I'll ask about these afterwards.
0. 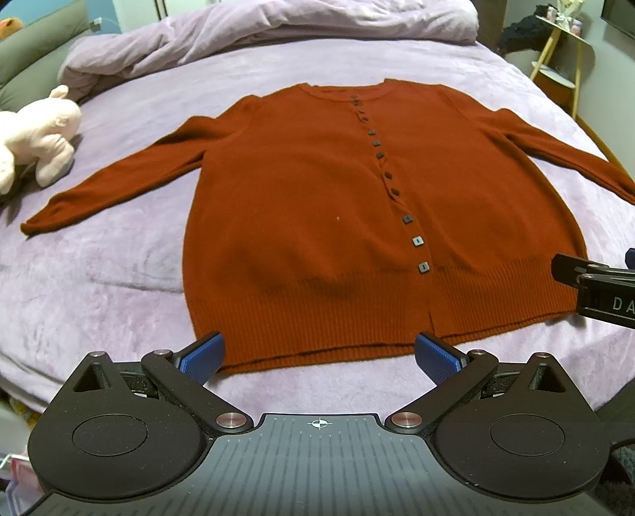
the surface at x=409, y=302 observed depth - 25.4 cm
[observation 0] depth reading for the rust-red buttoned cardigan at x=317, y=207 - 30.8 cm
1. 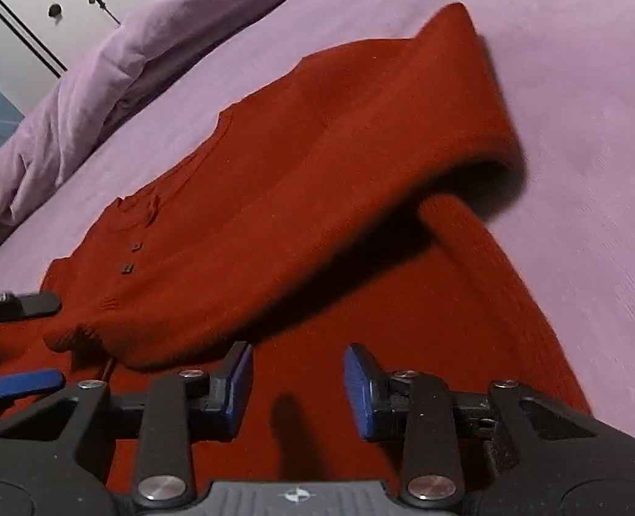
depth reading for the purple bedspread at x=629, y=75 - 14.8 cm
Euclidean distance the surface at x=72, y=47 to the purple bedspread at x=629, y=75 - 242.6 cm
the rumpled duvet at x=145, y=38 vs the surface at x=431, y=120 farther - The rumpled duvet at x=145, y=38
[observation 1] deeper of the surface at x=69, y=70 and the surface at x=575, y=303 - The surface at x=69, y=70
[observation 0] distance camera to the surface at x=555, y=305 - 23.5 cm
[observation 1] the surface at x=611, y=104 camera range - 14.6 cm
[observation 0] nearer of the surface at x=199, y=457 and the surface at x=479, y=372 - The surface at x=199, y=457
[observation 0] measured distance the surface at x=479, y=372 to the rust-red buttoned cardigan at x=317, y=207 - 25.4 cm
